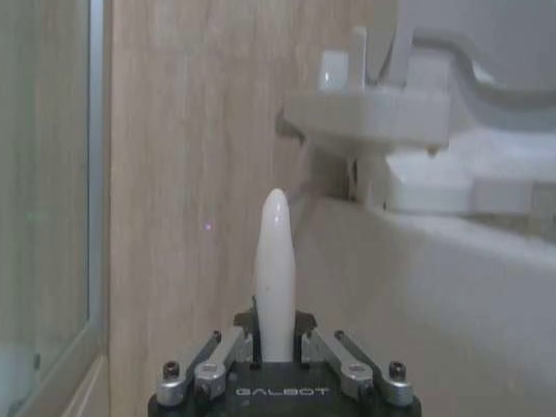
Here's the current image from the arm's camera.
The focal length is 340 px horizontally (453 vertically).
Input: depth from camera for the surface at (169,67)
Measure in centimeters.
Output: Its depth is about 59.2 cm.
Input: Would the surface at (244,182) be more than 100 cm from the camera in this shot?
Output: Nope.
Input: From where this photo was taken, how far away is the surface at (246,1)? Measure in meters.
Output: 0.614 m, roughly.
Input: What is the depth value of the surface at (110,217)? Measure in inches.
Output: Roughly 22.6 in from the viewpoint.
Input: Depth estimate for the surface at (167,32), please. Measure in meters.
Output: Approximately 0.592 m.
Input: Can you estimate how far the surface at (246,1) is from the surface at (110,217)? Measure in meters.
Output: My estimate is 0.378 m.
